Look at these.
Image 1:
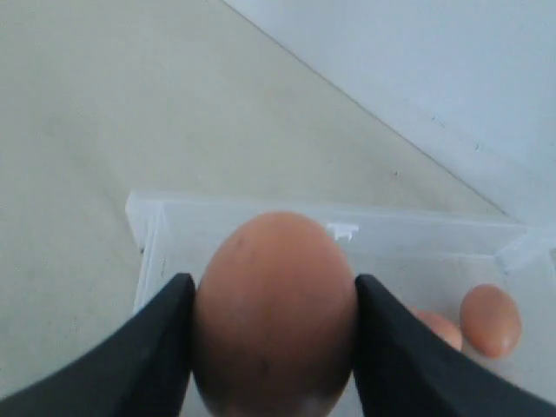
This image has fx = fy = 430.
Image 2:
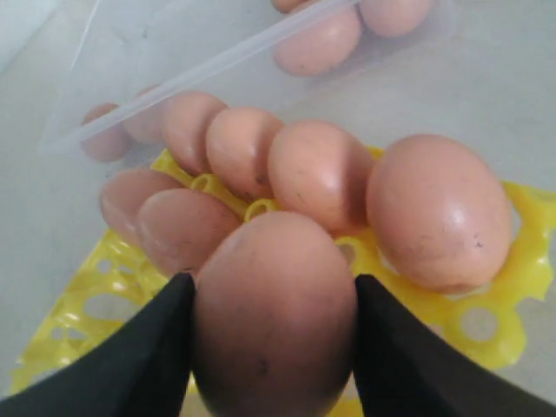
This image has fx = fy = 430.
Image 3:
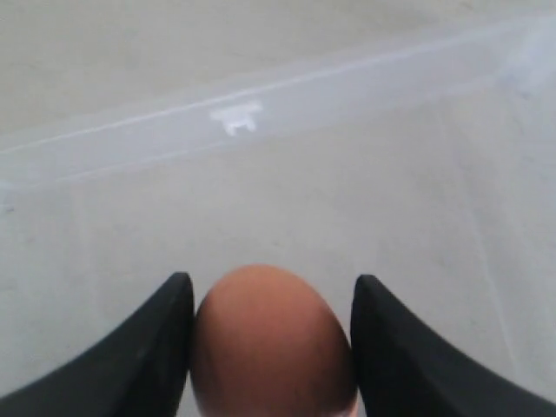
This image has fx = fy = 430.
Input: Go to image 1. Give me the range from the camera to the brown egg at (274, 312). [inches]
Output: about 3 inches
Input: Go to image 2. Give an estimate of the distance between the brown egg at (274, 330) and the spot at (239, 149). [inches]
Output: about 4 inches
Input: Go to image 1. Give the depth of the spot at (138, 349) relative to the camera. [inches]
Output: about 3 inches
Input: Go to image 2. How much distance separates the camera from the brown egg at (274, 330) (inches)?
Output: about 3 inches
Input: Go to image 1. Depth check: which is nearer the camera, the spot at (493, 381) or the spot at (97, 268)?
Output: the spot at (493, 381)
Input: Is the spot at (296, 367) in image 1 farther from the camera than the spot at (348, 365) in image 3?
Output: no
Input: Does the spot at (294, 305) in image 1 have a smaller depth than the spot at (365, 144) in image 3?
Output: yes
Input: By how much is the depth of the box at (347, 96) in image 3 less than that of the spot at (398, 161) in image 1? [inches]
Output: 8 inches
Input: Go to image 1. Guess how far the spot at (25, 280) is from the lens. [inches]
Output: about 14 inches
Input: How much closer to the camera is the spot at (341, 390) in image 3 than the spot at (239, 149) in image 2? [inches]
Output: 3 inches
